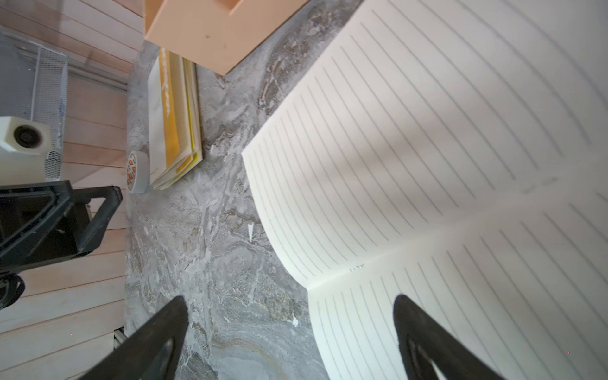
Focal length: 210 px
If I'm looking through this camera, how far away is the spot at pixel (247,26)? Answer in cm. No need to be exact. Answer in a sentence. The spot at pixel (247,26) sits 22 cm from the camera.
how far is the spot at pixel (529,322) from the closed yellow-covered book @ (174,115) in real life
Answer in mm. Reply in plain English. Straight-line distance, the closed yellow-covered book @ (174,115) to the spot at pixel (529,322): 390 mm.
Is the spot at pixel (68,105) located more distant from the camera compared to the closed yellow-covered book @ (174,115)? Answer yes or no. Yes.
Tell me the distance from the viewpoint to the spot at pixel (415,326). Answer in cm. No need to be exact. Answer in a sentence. From the viewpoint of this photo, the spot at pixel (415,326) is 8 cm away.
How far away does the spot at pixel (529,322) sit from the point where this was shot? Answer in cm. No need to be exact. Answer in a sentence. From the viewpoint of this photo, the spot at pixel (529,322) is 10 cm away.
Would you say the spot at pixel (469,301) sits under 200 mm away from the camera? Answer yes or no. Yes.
